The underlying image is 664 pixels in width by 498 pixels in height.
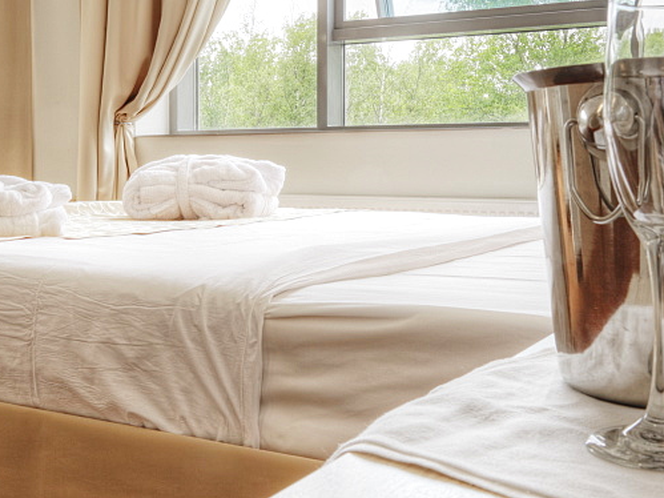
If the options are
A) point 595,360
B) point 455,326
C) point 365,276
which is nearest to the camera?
point 595,360

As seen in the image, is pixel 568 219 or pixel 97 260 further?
pixel 97 260

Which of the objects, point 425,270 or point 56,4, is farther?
point 56,4

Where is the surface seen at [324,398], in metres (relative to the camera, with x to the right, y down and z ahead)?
(-0.01, 0.19, 1.09)

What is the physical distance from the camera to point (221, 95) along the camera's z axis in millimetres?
3966

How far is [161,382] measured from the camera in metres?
1.18

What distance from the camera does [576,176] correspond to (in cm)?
54

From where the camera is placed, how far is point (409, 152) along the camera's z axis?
3406 mm

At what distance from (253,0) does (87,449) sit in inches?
119

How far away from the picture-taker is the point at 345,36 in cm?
364

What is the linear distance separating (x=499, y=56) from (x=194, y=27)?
1.26m

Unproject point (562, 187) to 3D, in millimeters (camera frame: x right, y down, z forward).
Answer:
(145, -39, 549)

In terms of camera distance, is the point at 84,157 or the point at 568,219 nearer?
the point at 568,219

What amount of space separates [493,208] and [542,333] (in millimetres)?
2221

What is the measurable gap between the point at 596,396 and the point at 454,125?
2921 mm

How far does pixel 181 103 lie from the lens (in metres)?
4.03

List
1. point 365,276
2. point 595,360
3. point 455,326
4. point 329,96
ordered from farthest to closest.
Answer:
point 329,96 > point 365,276 > point 455,326 > point 595,360

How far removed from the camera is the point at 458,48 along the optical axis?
11.5 feet

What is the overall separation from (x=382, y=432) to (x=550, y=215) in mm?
207

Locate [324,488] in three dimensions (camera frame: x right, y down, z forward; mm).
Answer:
(-4, 104, 381)

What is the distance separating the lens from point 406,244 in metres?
1.54

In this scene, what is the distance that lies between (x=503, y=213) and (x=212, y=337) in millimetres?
2131

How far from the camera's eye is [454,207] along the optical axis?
10.6 feet
